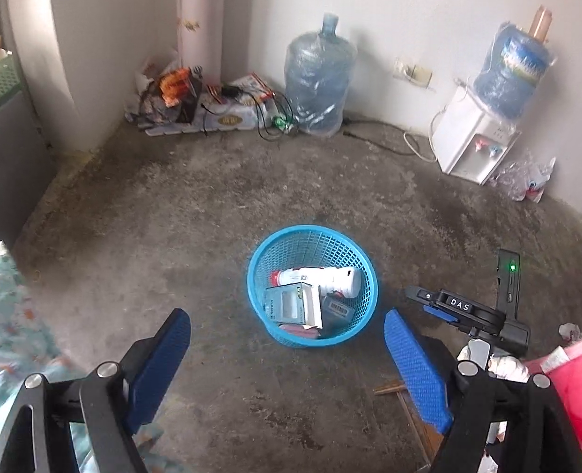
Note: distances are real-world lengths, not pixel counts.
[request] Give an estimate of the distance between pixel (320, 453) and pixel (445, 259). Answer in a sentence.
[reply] Pixel (320, 453) and pixel (445, 259) sit about 709 millimeters from each other.
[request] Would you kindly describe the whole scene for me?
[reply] A gripper with black and blue jaws is held over a dark, worn concrete floor, facing a round blue basket that holds a white bottle and some small boxes. Along the pale wall at the back are a pile of odds and ends with cables, a large clear blue water jug and a white water dispenser. Part of a patterned pale cloth shows at the left edge, and something pink is at the lower right.
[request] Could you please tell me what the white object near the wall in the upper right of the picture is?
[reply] A water dispenser with a jug on top
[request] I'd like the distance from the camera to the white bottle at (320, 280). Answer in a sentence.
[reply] The camera is separated from the white bottle at (320, 280) by 575 millimeters.
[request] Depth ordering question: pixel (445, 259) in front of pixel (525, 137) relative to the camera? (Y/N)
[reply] Y
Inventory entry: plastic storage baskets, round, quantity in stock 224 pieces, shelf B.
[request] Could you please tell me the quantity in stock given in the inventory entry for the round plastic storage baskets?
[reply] The inventory entry gives a quantity in stock of 224 pieces.
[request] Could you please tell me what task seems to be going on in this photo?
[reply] The gripper seems to be placing items into a blue basket on the floor or taking them out of it.
